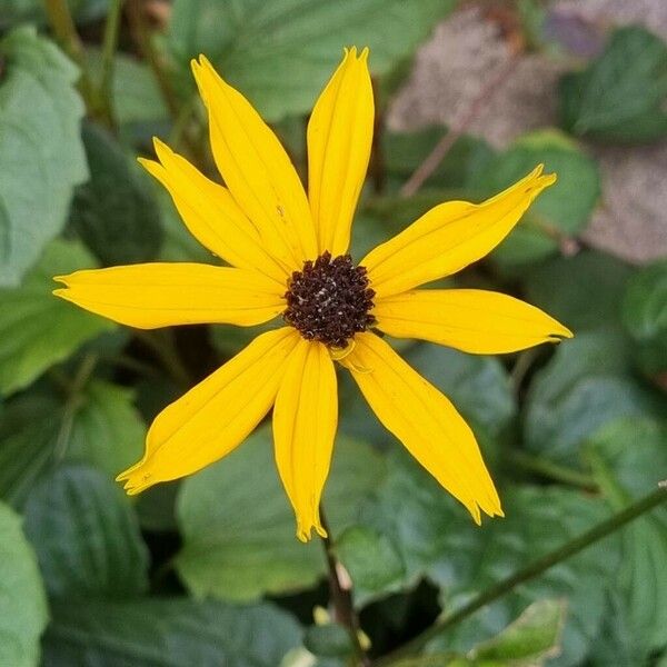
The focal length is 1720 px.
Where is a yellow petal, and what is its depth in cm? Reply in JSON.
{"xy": [173, 294], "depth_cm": 23.9}
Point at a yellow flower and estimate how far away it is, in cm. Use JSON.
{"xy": [312, 301], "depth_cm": 24.7}
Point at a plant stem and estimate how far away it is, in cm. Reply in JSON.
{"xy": [341, 595], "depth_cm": 26.2}
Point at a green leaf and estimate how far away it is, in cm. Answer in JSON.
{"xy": [168, 634], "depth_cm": 31.2}
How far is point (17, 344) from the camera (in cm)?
32.3
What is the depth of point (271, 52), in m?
0.347
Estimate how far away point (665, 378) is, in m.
0.344
